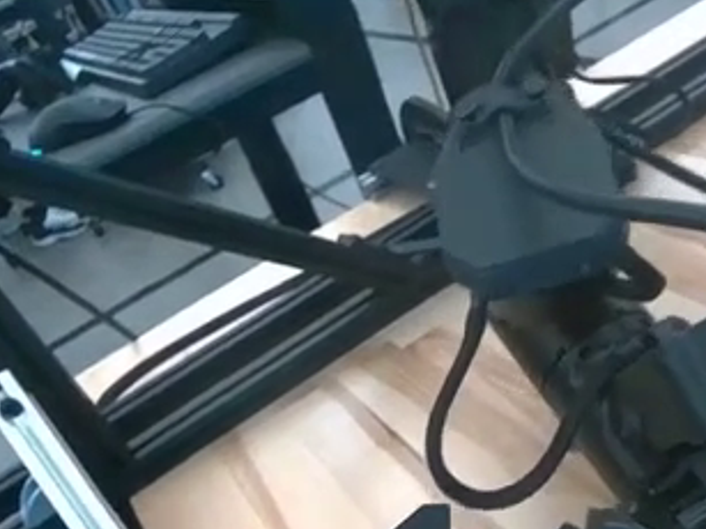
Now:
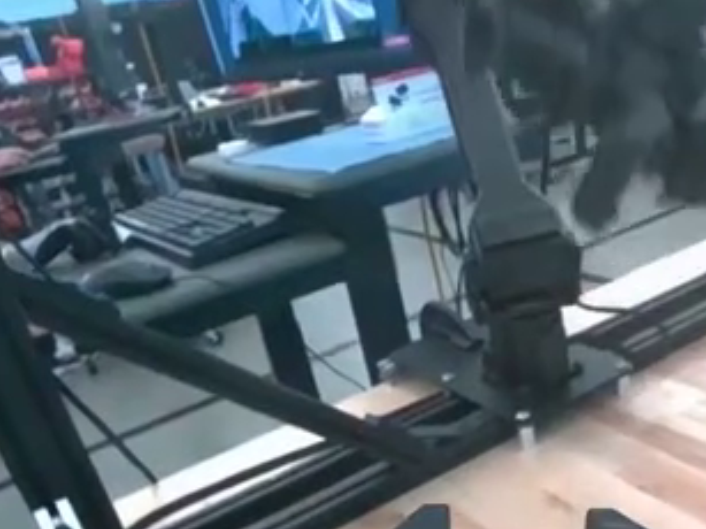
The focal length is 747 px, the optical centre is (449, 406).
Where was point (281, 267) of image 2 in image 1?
[247, 82]
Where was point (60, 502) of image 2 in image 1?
[1, 374]
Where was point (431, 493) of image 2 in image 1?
[424, 318]
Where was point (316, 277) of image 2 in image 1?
[290, 89]
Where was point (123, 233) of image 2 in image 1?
[72, 69]
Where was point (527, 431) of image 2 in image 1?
hidden
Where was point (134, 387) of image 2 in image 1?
[134, 246]
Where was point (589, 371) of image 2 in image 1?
[595, 156]
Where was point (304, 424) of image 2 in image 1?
[275, 257]
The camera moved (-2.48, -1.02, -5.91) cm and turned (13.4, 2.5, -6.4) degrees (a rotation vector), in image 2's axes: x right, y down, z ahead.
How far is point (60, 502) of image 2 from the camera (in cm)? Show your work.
Match in image 1: (1, 374)
Lens distortion: small
Without the rotation = (1, 374) rotated by (-13.4, -2.5, 6.4) degrees = (-53, 498)
Disparity in x = -53 - 60 = -113 px
Pixels from centre = -53 - 449 = -502 px
Depth = (focal length * move right - pixels from centre * move ahead) / disparity = (747 * (-2.48) - (-502) * (-5.91)) / (-113) = (-1852.56 - 2966.82) / (-113) = -4819.38 / (-113) = 42.6 cm
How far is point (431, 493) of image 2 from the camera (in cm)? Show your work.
Match in image 1: (424, 318)
Lens distortion: small
Without the rotation = (424, 318) rotated by (-13.4, -2.5, 6.4) degrees = (391, 489)
Disparity in x = 391 - 431 = -40 px
Pixels from centre = 391 - 449 = -58 px
Depth = (focal length * move right - pixels from centre * move ahead) / disparity = (747 * (-2.48) - (-58) * (-5.91)) / (-40) = (-1852.56 - 342.78) / (-40) = -2195.34 / (-40) = 54.9 cm
